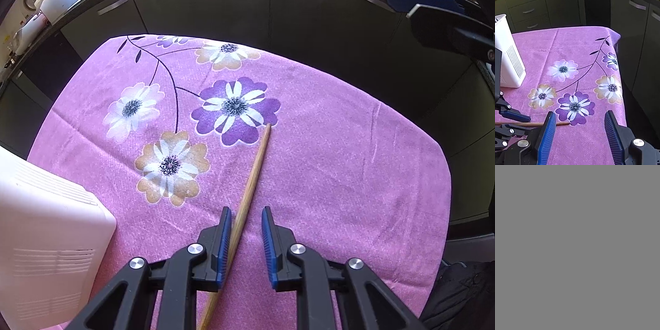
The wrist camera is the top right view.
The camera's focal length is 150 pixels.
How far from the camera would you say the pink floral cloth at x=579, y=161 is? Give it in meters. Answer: 0.200 meters
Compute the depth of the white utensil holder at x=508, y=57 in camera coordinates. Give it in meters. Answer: 0.260 meters
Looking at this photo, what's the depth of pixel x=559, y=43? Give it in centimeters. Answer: 41.7 centimeters
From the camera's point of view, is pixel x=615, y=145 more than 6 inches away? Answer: no
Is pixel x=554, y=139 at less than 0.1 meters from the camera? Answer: no
